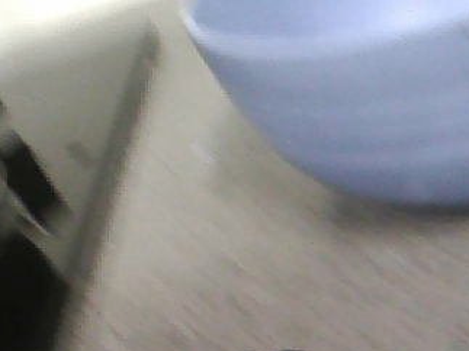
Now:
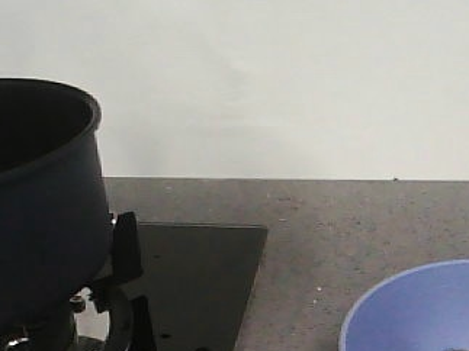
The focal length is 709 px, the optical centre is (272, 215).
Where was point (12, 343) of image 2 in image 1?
out of view
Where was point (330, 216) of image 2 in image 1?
out of view
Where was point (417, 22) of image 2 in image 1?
out of view
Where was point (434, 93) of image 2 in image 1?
out of view
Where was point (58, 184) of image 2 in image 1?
out of view
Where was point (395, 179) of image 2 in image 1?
out of view
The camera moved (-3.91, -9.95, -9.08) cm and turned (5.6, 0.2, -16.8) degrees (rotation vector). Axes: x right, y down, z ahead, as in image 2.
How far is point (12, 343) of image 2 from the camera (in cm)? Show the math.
In image 1: out of view, so can't triangulate
Depth: about 35.3 cm
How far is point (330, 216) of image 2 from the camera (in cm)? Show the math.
In image 1: out of view, so can't triangulate
Depth: about 57.7 cm
